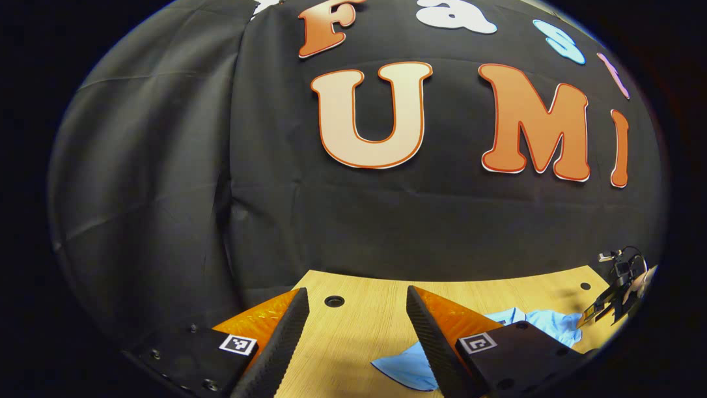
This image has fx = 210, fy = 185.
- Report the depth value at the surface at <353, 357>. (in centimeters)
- The surface at <353, 357> sits about 31 centimeters away.
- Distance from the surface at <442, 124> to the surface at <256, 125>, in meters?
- The distance is about 0.53 meters.
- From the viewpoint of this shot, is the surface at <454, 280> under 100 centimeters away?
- Yes
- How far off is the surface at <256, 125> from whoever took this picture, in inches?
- 22 inches.
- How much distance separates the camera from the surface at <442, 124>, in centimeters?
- Maybe 42 centimeters.
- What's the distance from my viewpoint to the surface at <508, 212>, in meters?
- Roughly 0.41 meters from the viewpoint.
